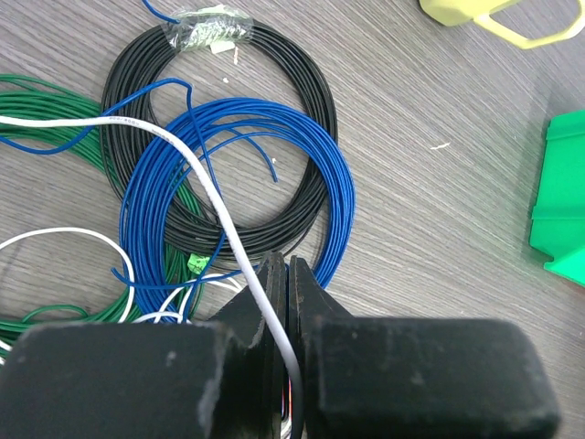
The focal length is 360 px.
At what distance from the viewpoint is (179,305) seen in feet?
0.631

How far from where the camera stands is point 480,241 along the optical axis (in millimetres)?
327

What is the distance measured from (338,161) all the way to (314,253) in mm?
63

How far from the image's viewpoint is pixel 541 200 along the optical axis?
1.202 feet

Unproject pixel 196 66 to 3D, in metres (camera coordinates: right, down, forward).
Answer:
(-0.056, -0.089, 0.205)

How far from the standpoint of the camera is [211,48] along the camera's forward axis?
20.9 cm

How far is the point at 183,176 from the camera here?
18.5cm

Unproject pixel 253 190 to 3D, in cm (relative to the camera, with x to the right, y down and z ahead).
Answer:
(-2.5, -1.9, 22.2)

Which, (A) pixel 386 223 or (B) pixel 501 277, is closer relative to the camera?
(A) pixel 386 223

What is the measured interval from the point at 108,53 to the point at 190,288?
0.129 metres

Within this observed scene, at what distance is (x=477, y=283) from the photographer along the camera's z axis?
0.325 meters

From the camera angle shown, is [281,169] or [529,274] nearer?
[281,169]

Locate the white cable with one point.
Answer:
(196, 169)

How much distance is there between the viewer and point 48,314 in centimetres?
16.9

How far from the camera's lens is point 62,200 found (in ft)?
0.568

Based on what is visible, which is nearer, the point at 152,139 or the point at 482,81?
the point at 152,139

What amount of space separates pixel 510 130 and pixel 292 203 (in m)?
0.260

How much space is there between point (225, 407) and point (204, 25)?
8.21 inches
